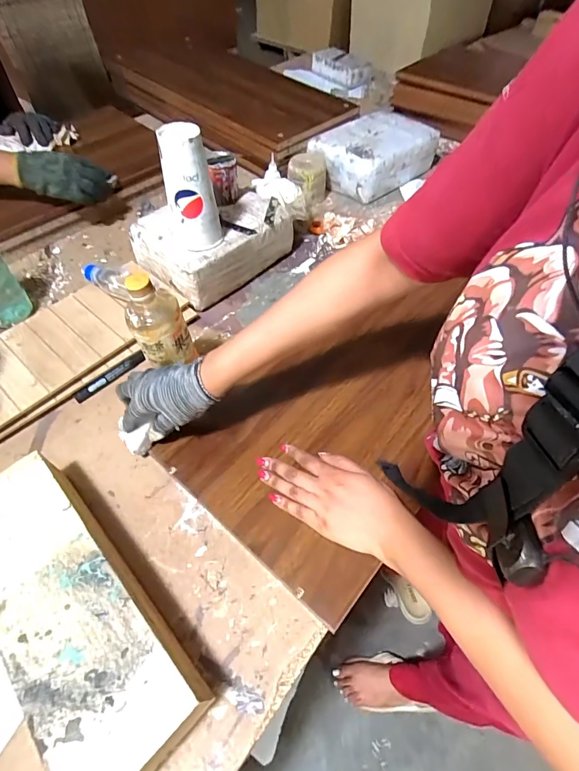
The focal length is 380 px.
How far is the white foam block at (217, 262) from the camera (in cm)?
76.5
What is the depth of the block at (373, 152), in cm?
97.9
